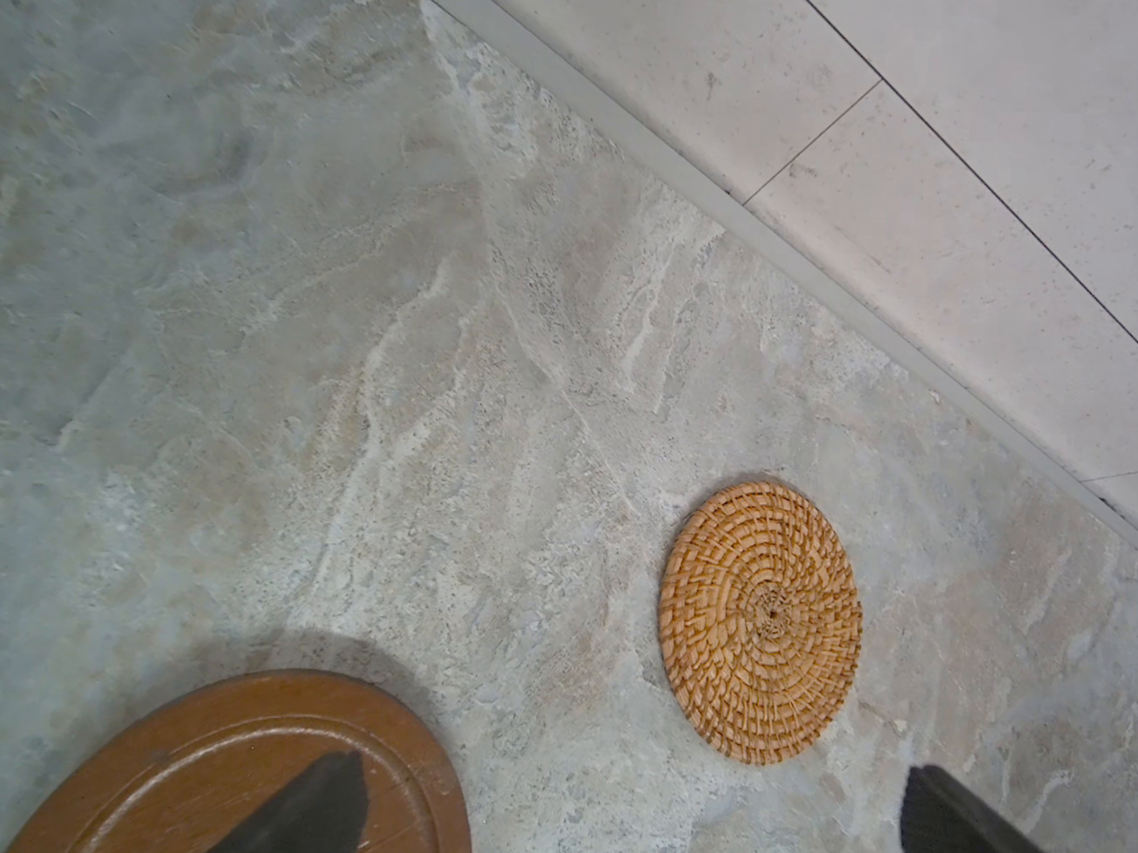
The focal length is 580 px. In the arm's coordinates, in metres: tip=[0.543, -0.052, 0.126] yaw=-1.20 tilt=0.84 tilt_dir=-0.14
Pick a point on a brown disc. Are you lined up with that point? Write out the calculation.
Brown disc: pixel (154, 799)
Where the gripper would land if lowered straight down: (461, 693)
Error right in the picture ~ -0.077 m
Error up in the picture ~ -0.017 m
Picture right, in the arm's axes = (cos(yaw), sin(yaw)) = (cos(-1.20), sin(-1.20)) = (0.362, -0.932)
Picture up, in the arm's axes = (-sin(yaw), cos(yaw)) = (0.932, 0.362)
Move = error right * picture right + error up * picture up = -0.077 * (0.362, -0.932) + (-0.017) * (0.932, 0.362) = (-0.044, 0.066) m
Goal = tip + move = (0.543, -0.052) + (-0.044, 0.066) = (0.499, 0.014) m
Distance to move = sqrt((-0.044)**2 + 0.066**2) = 0.079 m
Lined up (within 0.02 m)? 0.079 >= 0.02, so no
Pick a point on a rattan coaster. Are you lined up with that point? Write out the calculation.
Rattan coaster: pixel (759, 606)
Where the gripper would land if lowered straight down: (461, 693)
Error right in the picture ~ 0.121 m
Error up in the picture ~ 0.024 m
Picture right, in the arm's axes = (cos(yaw), sin(yaw)) = (cos(-1.20), sin(-1.20)) = (0.362, -0.932)
Picture up, in the arm's axes = (-sin(yaw), cos(yaw)) = (0.932, 0.362)
Move = error right * picture right + error up * picture up = 0.121 * (0.362, -0.932) + 0.024 * (0.932, 0.362) = (0.066, -0.104) m
Goal = tip + move = (0.543, -0.052) + (0.066, -0.104) = (0.609, -0.156) m
Distance to move = sqrt(0.066**2 + (-0.104)**2) = 0.123 m
Lined up (within 0.02 m)? 0.123 >= 0.02, so no
